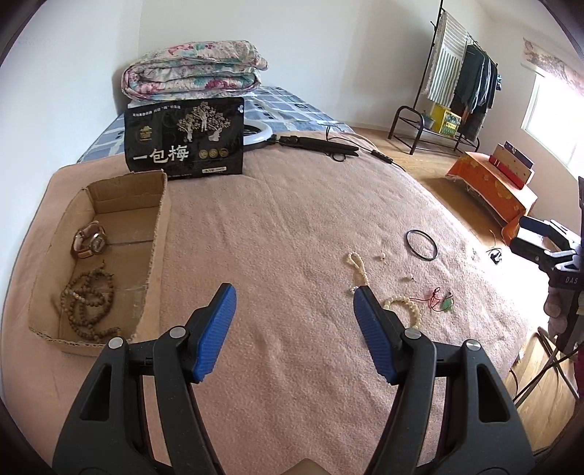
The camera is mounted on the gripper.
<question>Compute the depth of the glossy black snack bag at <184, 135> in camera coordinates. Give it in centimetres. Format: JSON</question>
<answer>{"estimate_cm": 35.3}</answer>
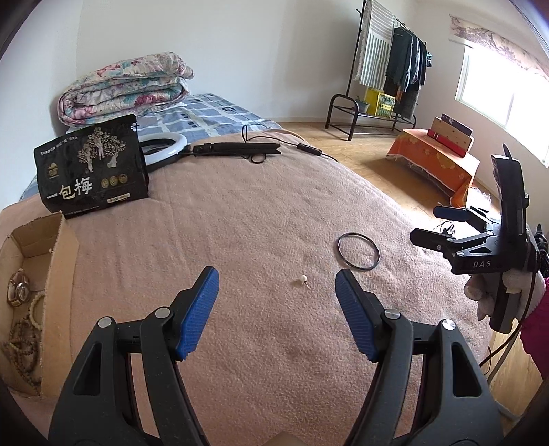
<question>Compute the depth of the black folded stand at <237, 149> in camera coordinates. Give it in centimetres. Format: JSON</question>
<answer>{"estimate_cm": 47.6}</answer>
